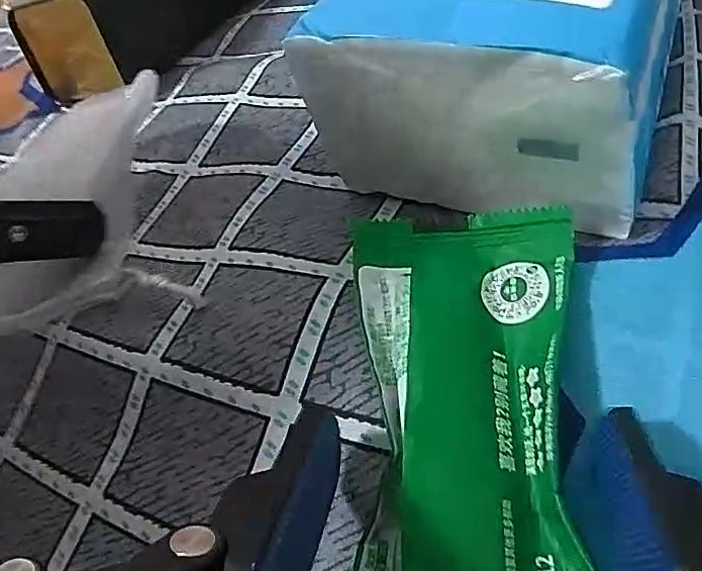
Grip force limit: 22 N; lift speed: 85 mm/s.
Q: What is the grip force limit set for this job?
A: The grip force limit is 22 N.
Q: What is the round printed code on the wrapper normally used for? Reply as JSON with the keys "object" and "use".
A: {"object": "round printed code", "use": "scanning with a phone to open linked information"}
Q: Who's closer to the camera, pixel (368, 312) or the green packet at (484, 466)?
A: the green packet at (484, 466)
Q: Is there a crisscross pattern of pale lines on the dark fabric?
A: Yes, there is.
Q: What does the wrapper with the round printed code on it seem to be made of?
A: It seems to be made of thin, shiny plastic film.
